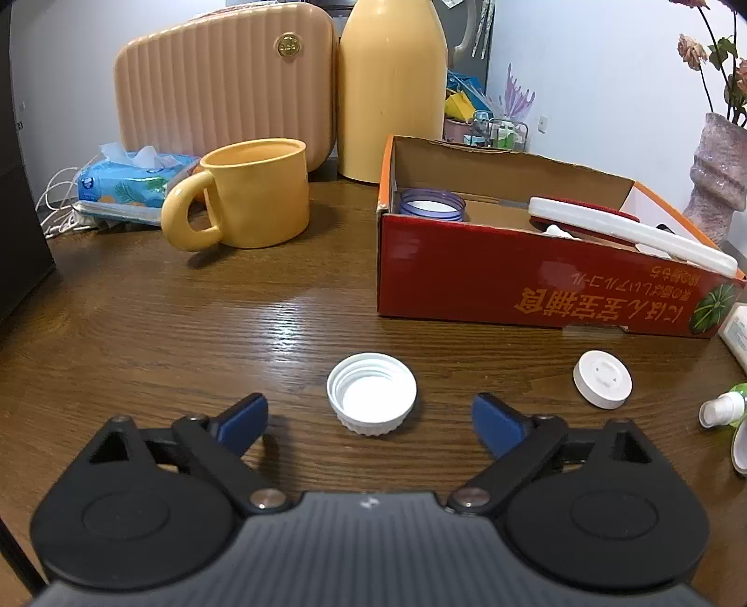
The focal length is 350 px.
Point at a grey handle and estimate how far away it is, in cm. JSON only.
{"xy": [455, 53], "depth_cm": 35.1}
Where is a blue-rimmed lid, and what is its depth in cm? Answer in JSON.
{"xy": [426, 203], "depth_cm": 35.9}
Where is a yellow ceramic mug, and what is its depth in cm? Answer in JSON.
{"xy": [255, 184], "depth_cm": 25.2}
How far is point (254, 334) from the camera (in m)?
0.210
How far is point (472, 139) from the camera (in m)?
2.052
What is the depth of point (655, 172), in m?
0.752
